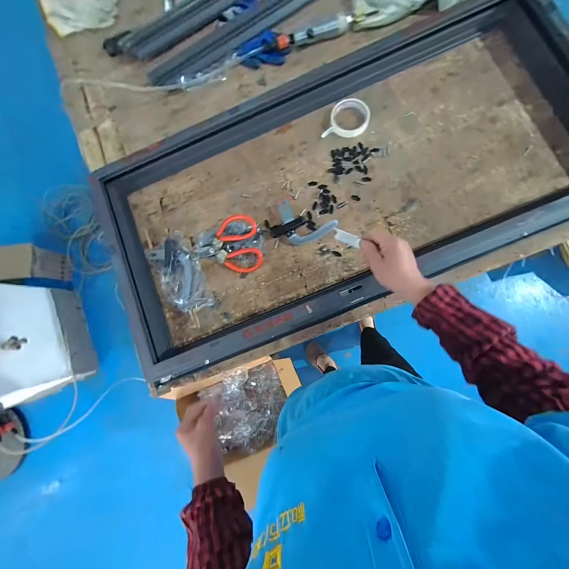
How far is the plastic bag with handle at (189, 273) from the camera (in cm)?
60.6
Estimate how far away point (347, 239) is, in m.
0.447
